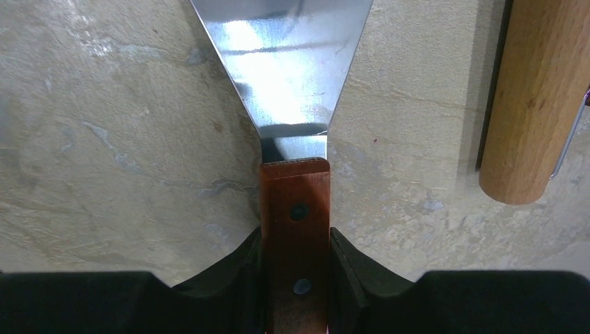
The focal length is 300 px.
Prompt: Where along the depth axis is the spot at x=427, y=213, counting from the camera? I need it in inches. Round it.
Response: That's 7 in.

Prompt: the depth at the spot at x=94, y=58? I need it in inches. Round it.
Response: Maybe 3 in.

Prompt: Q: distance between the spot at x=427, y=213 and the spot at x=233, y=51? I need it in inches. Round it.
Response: About 6 in.

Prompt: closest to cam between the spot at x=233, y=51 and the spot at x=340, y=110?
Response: That would be the spot at x=233, y=51.

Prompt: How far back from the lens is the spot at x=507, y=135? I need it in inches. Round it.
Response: About 5 in.

